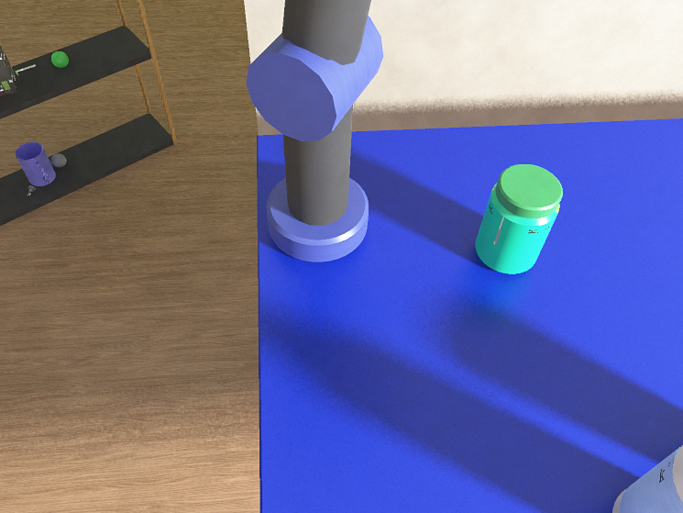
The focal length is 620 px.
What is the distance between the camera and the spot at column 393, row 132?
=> 0.75 m
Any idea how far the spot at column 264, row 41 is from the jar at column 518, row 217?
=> 0.48 m
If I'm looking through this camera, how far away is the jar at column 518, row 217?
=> 0.56 m
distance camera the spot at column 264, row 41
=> 0.86 m
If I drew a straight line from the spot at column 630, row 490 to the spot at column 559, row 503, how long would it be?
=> 0.05 m
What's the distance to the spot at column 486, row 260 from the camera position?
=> 0.62 m
